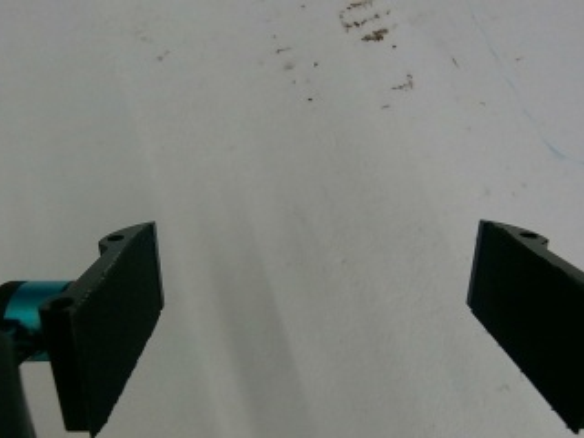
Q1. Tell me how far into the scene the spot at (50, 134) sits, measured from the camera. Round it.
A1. around 19 centimeters

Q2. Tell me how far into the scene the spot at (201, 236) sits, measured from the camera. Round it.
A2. around 19 centimeters

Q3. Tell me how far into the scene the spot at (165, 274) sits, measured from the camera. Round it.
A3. around 19 centimeters

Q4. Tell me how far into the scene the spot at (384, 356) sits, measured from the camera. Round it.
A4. around 19 centimeters

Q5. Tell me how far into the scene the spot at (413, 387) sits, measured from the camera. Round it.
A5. around 19 centimeters

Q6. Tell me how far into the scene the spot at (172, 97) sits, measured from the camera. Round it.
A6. around 20 centimeters

